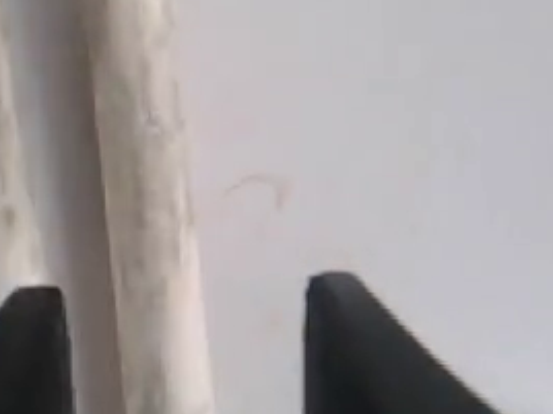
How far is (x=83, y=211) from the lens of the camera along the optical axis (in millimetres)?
165

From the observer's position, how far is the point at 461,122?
189 mm

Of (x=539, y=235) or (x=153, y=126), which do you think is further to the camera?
(x=539, y=235)

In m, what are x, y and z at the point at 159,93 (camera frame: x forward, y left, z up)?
(0.163, 0.019, 0.018)

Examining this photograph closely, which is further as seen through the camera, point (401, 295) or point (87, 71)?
point (401, 295)

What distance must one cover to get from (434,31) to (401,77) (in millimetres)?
11

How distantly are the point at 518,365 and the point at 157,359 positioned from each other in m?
0.069

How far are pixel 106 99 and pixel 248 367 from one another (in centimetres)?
5.3

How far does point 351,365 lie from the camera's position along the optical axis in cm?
9.7

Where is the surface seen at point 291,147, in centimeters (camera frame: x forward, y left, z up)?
(17.7, -0.3, 1.0)

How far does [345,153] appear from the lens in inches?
7.14

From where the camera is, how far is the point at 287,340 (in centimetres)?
18.1

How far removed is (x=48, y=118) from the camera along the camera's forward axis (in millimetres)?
161

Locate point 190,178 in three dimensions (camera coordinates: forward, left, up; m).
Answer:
(0.171, 0.014, 0.005)

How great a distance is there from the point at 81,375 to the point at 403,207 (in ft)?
0.209

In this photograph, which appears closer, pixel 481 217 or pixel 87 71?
pixel 87 71

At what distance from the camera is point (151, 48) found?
16.2 centimetres

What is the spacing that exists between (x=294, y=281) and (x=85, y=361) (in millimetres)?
38

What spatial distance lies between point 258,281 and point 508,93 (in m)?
0.059

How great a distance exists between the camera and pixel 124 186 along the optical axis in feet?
0.537

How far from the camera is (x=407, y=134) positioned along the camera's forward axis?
186 mm
